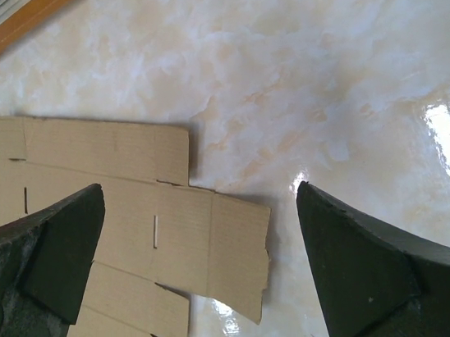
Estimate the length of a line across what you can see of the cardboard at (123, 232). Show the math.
Real size: about 19.2 cm
Edges: (118, 323), (130, 124)
Size in pixels = sqrt((130 - 118)^2 + (323 - 124)^2) = 199 px
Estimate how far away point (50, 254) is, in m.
0.095
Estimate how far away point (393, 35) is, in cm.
19.3
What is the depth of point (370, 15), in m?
0.198
